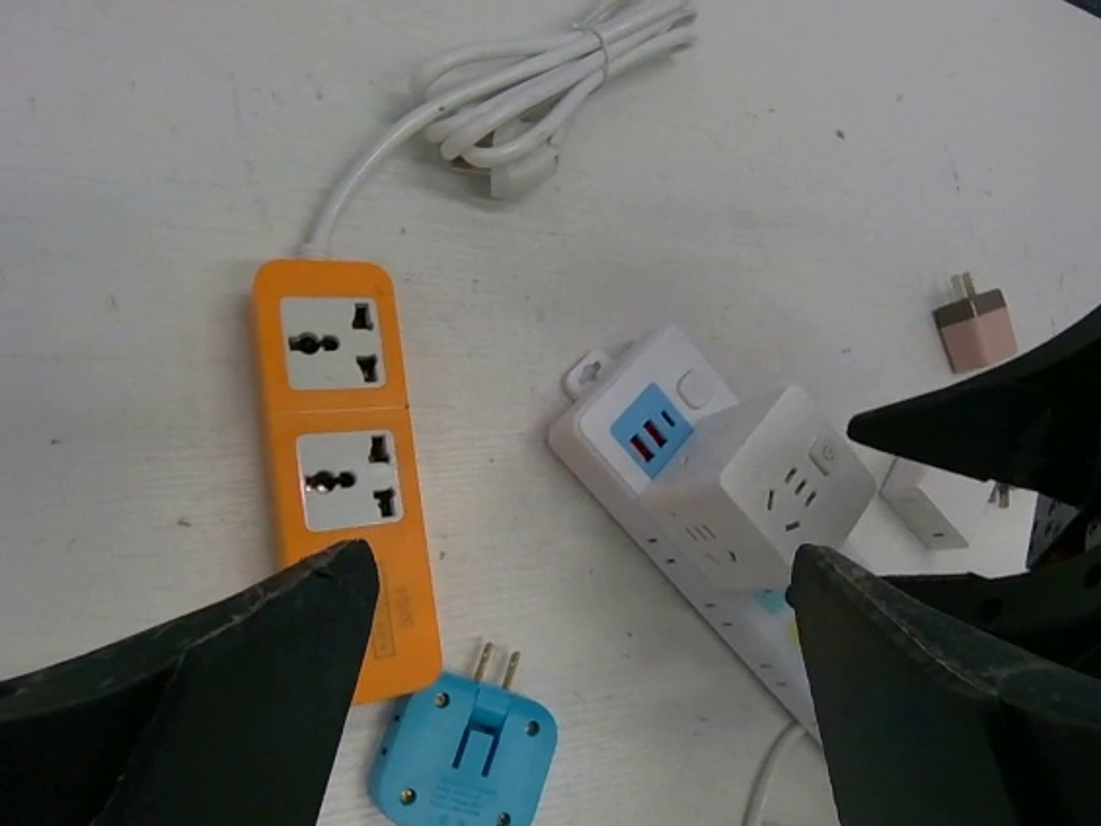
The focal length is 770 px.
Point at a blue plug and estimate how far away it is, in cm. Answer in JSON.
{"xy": [460, 770], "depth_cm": 29.0}
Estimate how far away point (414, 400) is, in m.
0.317
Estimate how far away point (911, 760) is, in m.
0.091
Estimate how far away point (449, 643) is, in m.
0.310
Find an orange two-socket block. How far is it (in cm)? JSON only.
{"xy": [326, 312], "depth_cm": 27.4}
